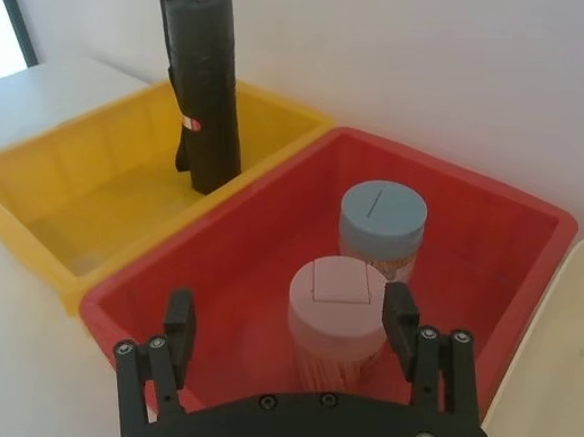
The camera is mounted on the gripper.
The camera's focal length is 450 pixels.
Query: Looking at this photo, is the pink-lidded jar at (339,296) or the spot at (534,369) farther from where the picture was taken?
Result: The spot at (534,369).
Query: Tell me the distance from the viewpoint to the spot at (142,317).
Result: About 0.253 meters.
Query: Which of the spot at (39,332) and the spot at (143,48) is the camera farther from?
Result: The spot at (143,48).
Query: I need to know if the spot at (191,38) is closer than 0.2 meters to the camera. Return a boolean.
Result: False
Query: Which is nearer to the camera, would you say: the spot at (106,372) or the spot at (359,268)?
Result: The spot at (359,268).
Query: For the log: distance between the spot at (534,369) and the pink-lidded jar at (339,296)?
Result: About 0.149 meters.
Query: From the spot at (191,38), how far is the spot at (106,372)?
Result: About 0.226 meters.
